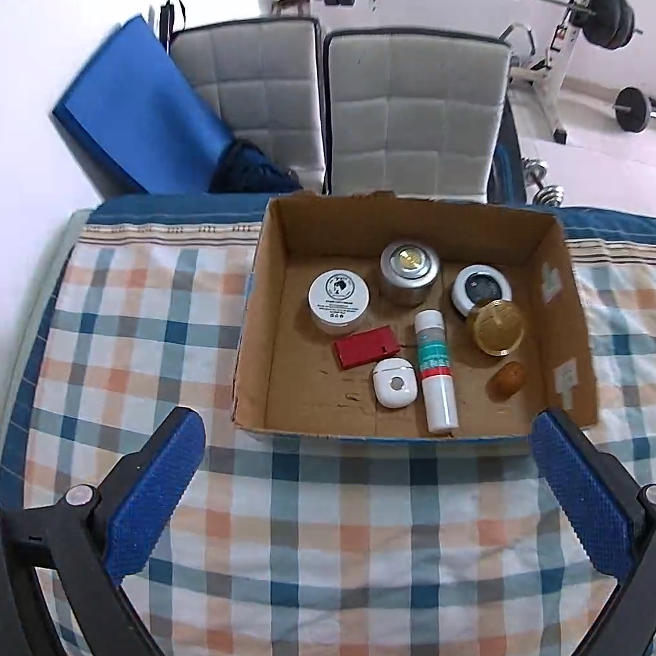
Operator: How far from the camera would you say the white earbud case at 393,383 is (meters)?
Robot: Close to 0.426 meters.
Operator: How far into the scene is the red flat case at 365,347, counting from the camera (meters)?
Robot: It's about 0.453 meters away.
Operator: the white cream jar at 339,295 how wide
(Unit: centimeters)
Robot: About 6.8 centimeters.
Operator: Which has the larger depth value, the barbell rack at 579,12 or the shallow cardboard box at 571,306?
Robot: That's the barbell rack.
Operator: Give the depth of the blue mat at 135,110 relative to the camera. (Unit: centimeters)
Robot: Estimated at 65.3 centimeters.
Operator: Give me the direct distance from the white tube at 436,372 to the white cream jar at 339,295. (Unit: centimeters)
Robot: Approximately 13.7 centimeters.
